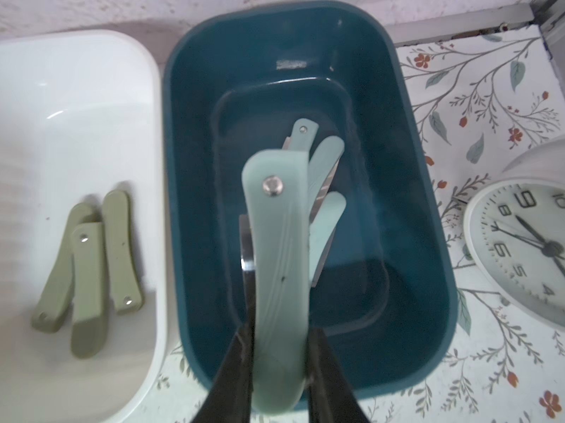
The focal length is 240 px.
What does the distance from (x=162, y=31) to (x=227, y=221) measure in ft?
0.649

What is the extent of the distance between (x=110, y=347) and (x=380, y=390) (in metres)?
0.209

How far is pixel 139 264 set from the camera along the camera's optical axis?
20.8 centimetres

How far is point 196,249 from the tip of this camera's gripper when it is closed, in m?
0.093

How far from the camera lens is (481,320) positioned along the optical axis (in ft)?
0.667

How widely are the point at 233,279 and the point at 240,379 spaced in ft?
0.455

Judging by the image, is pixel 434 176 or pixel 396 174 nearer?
pixel 396 174

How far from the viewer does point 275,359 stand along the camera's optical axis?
8.3 centimetres

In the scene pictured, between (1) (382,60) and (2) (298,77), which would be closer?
(1) (382,60)

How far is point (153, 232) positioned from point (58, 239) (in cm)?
8.6

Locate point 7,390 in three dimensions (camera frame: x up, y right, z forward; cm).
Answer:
(-11.8, -19.5, 16.7)

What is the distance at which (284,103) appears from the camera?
22.7 centimetres

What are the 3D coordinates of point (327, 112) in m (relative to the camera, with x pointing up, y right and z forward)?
(0.088, 0.043, 0.226)

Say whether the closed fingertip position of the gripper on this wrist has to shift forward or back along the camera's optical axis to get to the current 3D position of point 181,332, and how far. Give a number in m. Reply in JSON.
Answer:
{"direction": "forward", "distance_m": 0.040}

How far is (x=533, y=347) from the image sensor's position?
0.657ft

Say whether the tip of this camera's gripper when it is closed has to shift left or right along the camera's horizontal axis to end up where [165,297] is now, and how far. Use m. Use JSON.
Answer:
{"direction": "left", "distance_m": 0.069}

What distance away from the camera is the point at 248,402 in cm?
7.1

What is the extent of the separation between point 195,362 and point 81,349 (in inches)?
4.88

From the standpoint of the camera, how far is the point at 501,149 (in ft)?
0.742

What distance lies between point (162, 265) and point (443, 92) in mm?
286

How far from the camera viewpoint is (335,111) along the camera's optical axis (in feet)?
0.741

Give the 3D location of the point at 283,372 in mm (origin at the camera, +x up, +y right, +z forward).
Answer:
(-52, 0, 83)

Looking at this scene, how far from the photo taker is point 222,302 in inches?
7.60

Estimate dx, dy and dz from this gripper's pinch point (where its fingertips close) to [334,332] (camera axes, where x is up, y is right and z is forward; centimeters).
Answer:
(-4.3, 4.3, 10.0)
